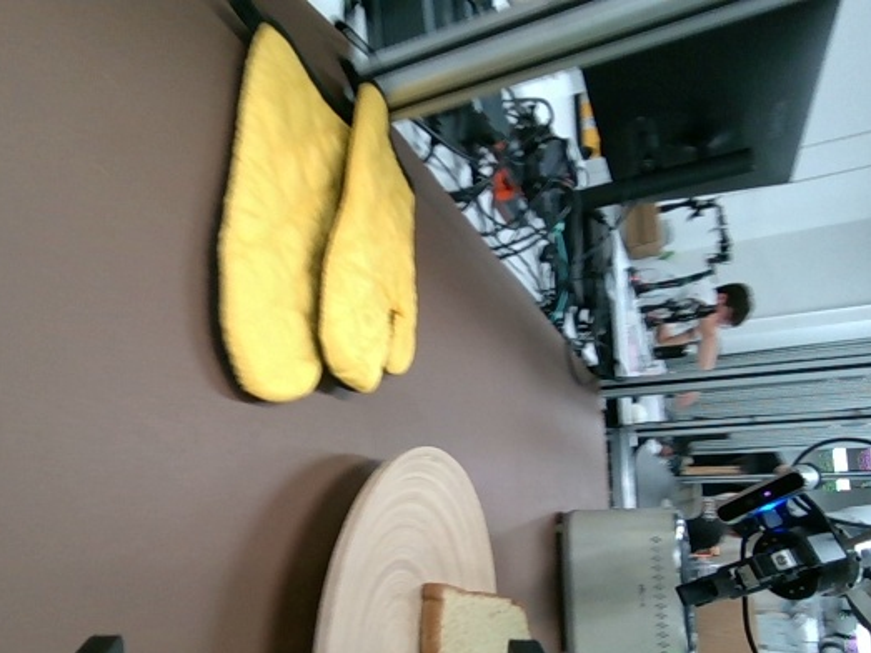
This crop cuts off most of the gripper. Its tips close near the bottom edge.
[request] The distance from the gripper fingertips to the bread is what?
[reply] ~372 millimeters
